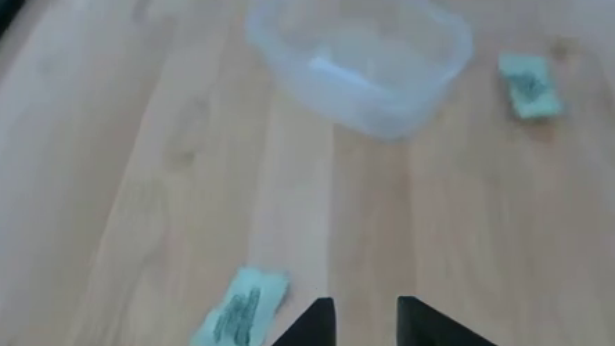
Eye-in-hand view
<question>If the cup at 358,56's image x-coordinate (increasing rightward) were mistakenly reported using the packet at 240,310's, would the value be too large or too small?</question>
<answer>Too small.</answer>
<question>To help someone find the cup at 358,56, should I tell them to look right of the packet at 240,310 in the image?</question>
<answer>Yes.</answer>
